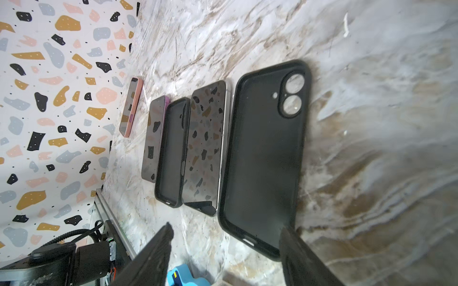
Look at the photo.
Input: Going by the photo, to move the pink case @ (130, 106) to where the bare black phone @ (205, 148) is, would you go right or left?
Output: right
Input: To bring the purple phone @ (154, 138) into line with the stationary gripper, toward which side of the picture should it be moved?
Output: right
Input: The pink case @ (130, 106) is fixed. To meet it, should the bare black phone @ (205, 148) go farther from the camera or closer to the camera? Reply with one of those two words.
Output: farther
Input: Look at the bare black phone @ (205, 148). Is the purple phone @ (154, 138) closer to the camera than that, or farther?
Output: farther
